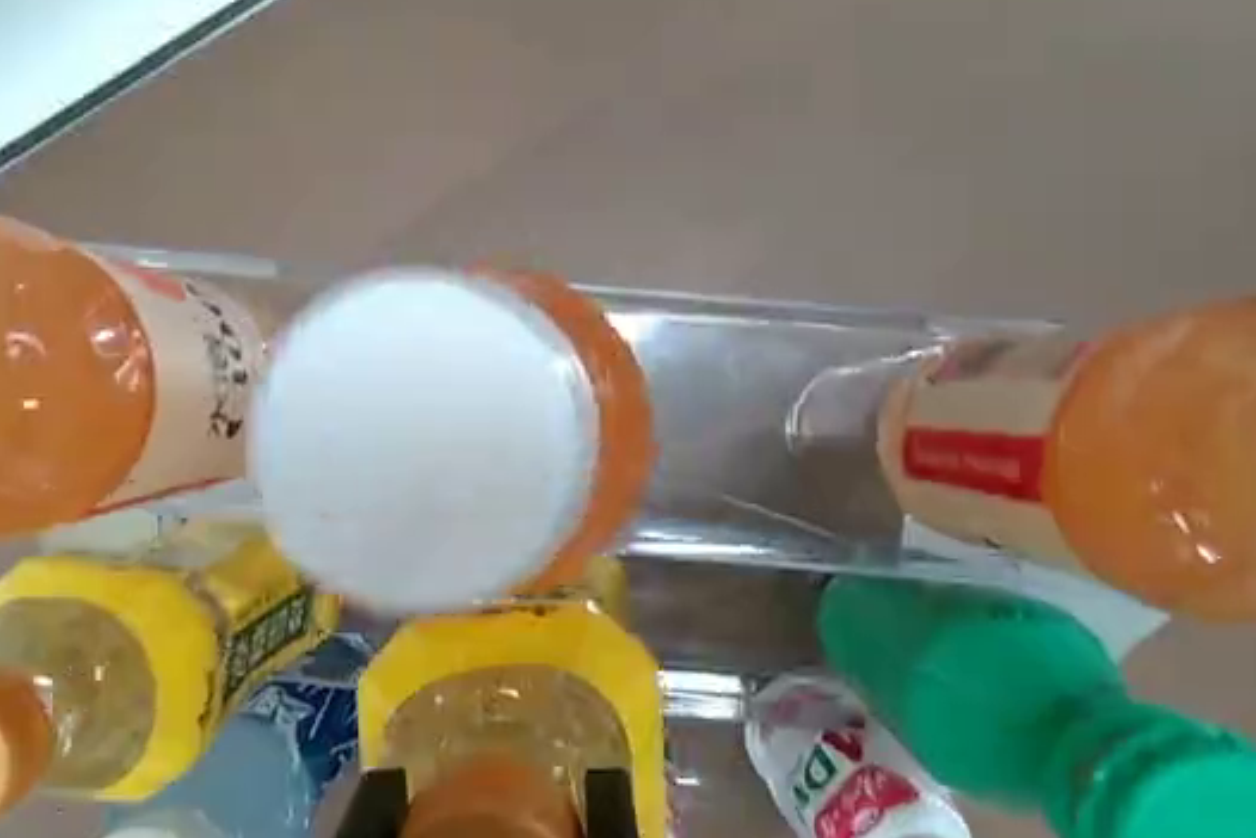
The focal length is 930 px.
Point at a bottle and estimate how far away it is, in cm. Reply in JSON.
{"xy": [1008, 700], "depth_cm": 25.5}
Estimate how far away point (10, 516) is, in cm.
17.6
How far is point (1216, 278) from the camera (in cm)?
46.5
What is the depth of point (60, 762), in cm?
19.7
